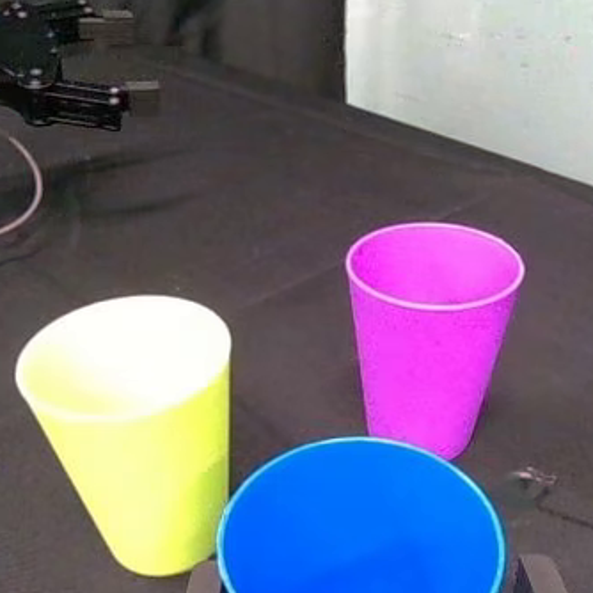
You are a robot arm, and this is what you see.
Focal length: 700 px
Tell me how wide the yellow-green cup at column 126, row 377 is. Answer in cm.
About 5.4 cm.
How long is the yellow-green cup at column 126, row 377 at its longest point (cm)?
About 9.0 cm.
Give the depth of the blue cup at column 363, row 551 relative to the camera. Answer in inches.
About 7.5 in.
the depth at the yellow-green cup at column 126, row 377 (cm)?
About 24.0 cm.
